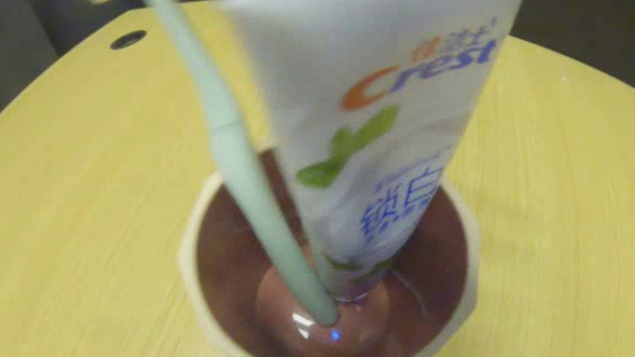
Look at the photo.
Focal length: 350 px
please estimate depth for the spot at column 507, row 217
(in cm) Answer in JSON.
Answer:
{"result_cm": 17.8}
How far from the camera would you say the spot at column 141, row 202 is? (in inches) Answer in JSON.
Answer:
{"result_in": 7.5}
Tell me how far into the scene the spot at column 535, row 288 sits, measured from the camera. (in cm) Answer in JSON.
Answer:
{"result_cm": 15.1}
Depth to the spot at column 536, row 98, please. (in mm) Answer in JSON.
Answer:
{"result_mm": 246}
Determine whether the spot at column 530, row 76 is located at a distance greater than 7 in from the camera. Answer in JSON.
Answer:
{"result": true}
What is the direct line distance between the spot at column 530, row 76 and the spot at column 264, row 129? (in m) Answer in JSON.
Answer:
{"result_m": 0.251}
